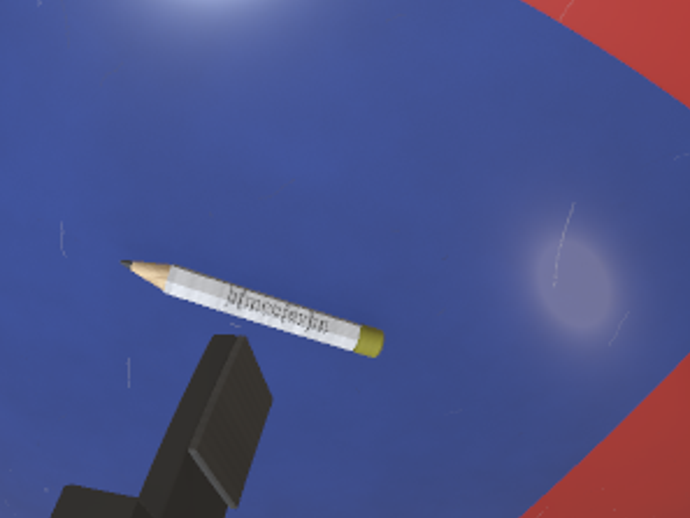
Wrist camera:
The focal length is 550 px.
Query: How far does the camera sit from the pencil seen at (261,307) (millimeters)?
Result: 189 mm
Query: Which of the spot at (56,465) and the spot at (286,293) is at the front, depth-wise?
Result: The spot at (286,293)
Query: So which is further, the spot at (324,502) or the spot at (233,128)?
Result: The spot at (324,502)
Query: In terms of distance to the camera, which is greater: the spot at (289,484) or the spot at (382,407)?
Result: The spot at (289,484)
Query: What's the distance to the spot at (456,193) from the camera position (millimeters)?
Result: 172 mm
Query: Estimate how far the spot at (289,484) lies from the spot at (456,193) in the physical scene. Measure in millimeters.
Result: 181 mm
